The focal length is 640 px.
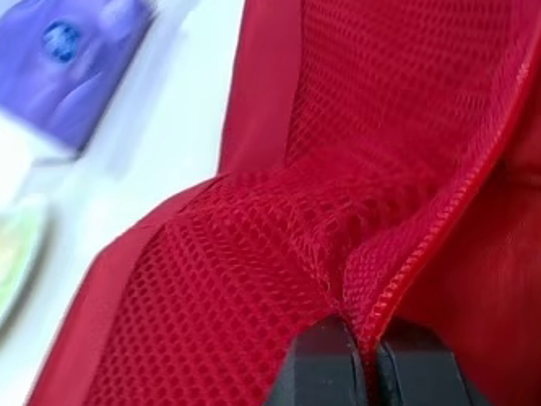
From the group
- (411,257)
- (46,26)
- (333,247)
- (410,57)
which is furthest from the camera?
(46,26)

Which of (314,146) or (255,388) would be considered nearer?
(255,388)

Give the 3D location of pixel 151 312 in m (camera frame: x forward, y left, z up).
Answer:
(0.137, 0.025, -0.024)

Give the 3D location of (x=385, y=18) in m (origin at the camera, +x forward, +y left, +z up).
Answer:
(0.169, -0.030, 0.047)

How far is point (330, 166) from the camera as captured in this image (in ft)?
0.52

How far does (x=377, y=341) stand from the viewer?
0.267 feet

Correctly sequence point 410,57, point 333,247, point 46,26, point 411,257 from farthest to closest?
point 46,26 > point 410,57 > point 333,247 > point 411,257

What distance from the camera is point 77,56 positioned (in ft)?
1.38

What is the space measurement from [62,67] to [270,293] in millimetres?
336

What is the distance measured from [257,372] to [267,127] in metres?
0.09

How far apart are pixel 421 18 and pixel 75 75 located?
0.31 metres

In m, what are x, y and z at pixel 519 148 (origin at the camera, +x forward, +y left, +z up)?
(0.113, -0.045, 0.010)

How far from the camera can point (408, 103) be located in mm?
151

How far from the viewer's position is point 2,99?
40.8 cm

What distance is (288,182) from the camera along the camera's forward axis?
0.513 ft

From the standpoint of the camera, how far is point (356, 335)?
0.281ft

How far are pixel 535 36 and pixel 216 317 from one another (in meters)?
0.08

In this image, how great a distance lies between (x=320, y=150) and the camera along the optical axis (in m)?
0.17

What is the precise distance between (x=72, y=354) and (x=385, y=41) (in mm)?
109

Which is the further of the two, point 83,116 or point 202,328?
point 83,116

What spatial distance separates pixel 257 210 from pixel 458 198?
0.05 metres

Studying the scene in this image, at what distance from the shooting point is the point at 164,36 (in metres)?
0.42
